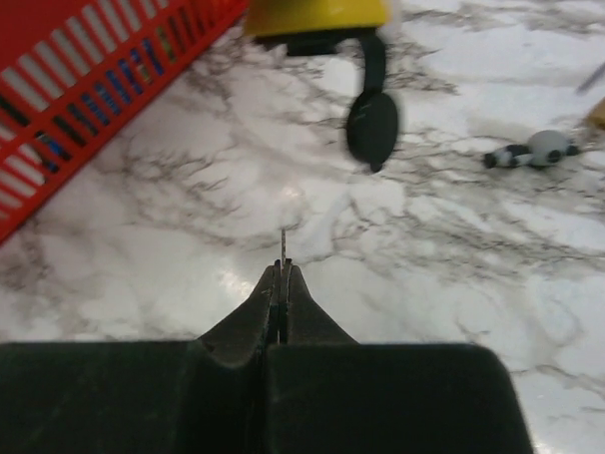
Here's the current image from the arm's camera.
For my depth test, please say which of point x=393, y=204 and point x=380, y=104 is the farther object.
Point x=393, y=204
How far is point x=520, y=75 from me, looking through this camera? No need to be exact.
32cm
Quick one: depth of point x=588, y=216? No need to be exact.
26cm
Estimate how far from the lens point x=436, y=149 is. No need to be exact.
30cm
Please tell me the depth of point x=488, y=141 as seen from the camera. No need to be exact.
30cm
